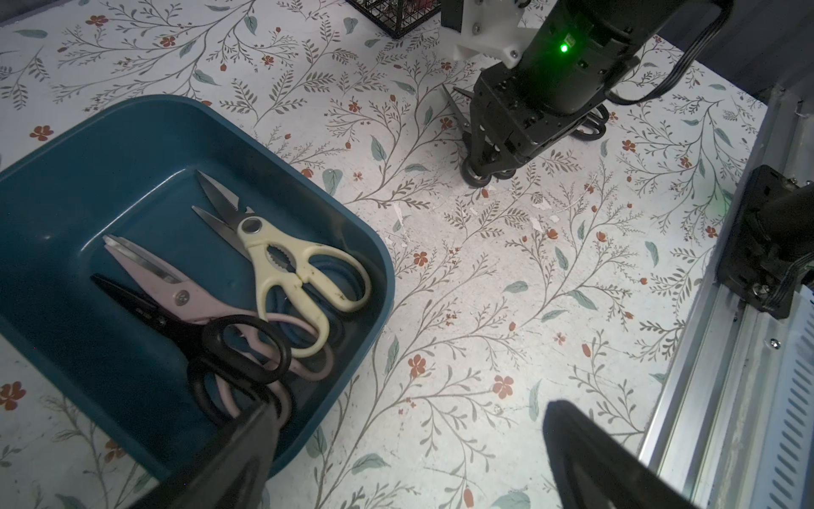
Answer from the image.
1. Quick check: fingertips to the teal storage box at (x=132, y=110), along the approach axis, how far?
16.8 centimetres
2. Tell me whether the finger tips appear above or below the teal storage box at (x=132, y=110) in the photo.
below
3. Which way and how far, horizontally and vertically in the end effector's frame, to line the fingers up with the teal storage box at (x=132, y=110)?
left: 20.1 centimetres / up: 8.1 centimetres
